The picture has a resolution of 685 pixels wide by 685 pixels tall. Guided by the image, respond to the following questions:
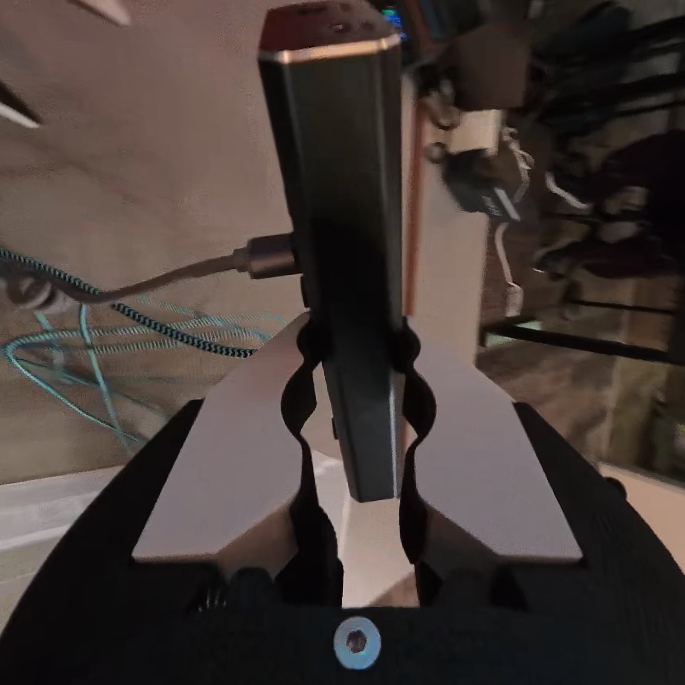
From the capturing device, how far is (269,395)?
0.319ft

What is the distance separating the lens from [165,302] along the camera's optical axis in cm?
35.1

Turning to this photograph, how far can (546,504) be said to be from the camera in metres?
0.068

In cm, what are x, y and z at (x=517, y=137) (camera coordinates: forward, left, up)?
(185.7, -79.3, 91.2)

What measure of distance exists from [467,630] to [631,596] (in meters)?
0.026

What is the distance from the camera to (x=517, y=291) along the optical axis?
2085mm

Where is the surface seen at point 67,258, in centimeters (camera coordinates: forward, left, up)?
(30.6, 19.3, 5.8)

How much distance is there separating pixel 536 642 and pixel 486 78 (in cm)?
61.8

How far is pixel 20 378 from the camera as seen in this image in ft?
0.982

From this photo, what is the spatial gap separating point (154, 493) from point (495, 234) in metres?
2.040

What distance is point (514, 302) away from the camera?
2.105 metres

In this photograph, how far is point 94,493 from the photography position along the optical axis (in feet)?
1.055

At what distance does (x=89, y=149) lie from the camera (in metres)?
0.303

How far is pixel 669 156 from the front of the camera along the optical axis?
1.558m

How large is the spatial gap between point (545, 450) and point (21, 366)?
34.2 cm

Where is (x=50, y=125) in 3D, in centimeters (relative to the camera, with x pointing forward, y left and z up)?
(28.8, 19.1, 14.2)

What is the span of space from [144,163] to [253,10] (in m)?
0.162

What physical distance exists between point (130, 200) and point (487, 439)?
1.086 feet
